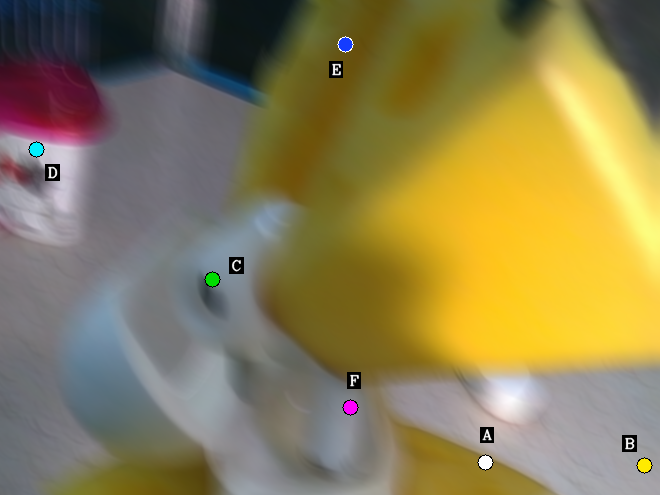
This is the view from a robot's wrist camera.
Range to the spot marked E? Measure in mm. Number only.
75
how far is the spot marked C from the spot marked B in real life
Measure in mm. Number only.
417
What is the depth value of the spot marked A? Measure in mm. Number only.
73
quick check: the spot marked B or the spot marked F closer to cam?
spot marked F
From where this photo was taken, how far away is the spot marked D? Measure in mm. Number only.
374
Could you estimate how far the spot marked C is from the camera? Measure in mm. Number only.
59
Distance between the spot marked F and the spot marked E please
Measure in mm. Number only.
45
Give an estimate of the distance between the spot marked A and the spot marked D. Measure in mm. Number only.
379
